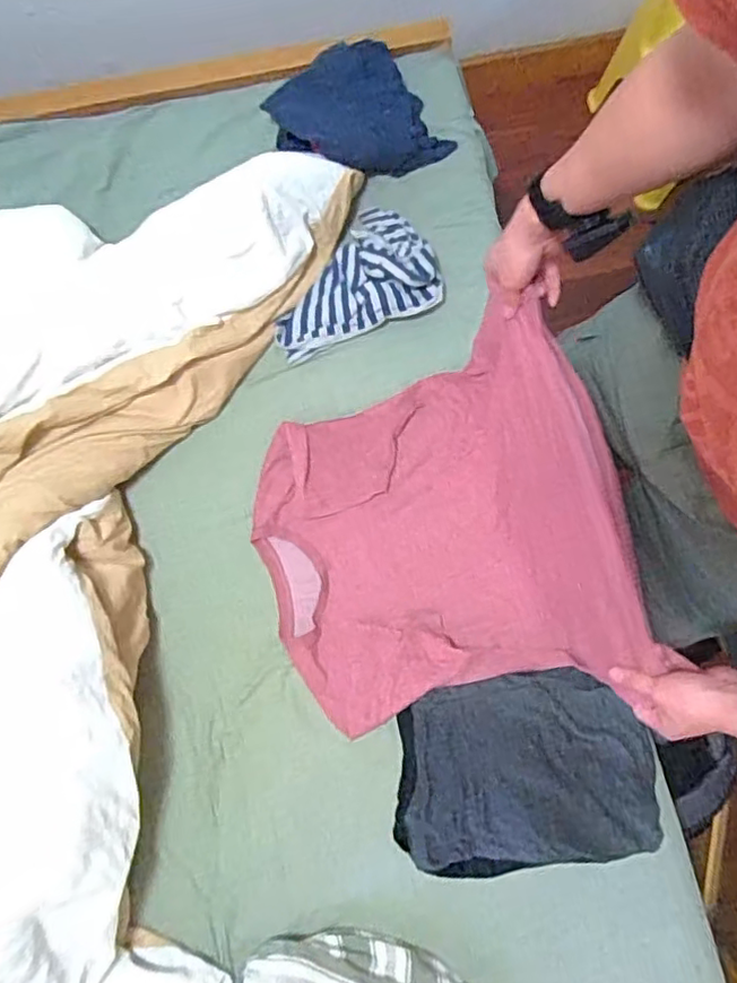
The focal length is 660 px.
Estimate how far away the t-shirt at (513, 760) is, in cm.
91.7
